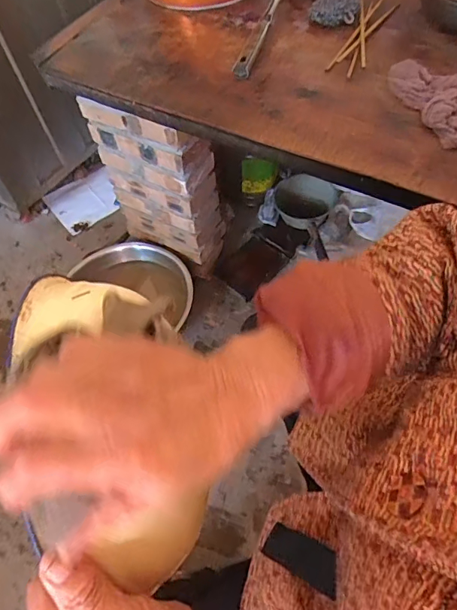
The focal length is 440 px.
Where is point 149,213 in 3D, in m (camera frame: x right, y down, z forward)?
(-0.189, -0.226, 1.067)

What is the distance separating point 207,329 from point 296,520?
2.308ft

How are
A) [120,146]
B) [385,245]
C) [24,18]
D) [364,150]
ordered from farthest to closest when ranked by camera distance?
[24,18], [120,146], [364,150], [385,245]

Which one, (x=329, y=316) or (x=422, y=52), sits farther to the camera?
(x=422, y=52)

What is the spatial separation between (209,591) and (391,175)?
2.316 ft

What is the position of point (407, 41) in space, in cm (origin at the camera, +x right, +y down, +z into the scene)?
(28.4, -41.6, 63.9)

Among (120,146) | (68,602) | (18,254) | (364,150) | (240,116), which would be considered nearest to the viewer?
(68,602)

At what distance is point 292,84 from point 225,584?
0.81 meters

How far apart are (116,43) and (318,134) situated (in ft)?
1.31

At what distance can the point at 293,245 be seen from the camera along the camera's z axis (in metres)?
1.19

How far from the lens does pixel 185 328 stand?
1.13 meters

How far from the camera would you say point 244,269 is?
1284 millimetres

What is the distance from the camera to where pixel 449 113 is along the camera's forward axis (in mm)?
530

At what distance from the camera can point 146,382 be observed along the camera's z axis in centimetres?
24.1

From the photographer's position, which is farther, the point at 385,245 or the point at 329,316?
the point at 385,245

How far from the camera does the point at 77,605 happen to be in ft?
0.82

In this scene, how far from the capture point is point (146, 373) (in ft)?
0.80

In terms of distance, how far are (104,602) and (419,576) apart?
0.513 ft

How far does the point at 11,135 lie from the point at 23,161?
2.96 inches

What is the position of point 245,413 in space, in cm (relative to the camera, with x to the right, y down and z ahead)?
(1.0, 5.9, 25.7)

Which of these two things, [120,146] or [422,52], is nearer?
[422,52]

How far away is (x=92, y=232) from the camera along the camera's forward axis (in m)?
1.30

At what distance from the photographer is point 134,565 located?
0.29 meters
